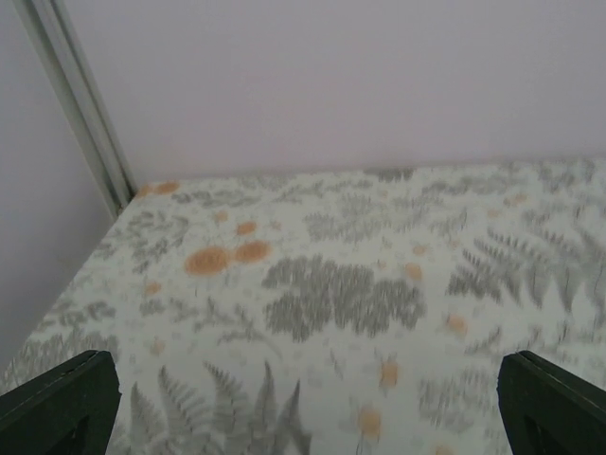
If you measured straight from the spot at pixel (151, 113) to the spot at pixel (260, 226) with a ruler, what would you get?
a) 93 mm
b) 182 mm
b) 182 mm
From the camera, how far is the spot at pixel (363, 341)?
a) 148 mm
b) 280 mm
b) 280 mm
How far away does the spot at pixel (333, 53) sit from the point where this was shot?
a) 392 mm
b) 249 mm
a) 392 mm
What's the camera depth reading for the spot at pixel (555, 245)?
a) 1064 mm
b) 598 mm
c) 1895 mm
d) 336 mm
d) 336 mm
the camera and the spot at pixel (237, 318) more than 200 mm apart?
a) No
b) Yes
b) Yes
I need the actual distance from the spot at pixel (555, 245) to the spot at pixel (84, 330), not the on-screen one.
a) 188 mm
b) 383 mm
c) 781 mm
b) 383 mm
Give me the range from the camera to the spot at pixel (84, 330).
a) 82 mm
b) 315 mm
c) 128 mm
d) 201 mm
b) 315 mm
